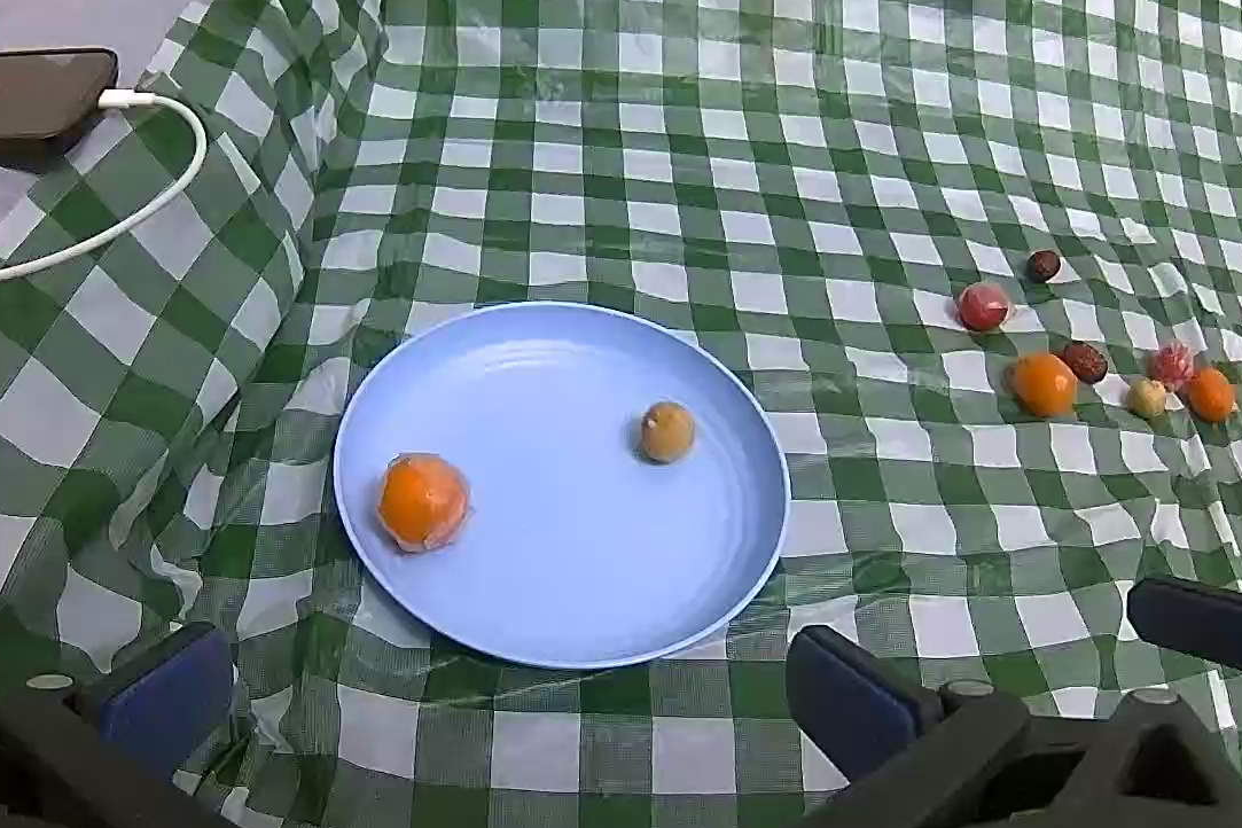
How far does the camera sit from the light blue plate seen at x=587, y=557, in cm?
35.9 centimeters

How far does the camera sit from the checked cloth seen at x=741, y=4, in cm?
59.2 centimeters

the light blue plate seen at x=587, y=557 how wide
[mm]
198 millimeters

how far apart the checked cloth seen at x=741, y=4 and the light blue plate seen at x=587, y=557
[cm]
47.2 centimeters

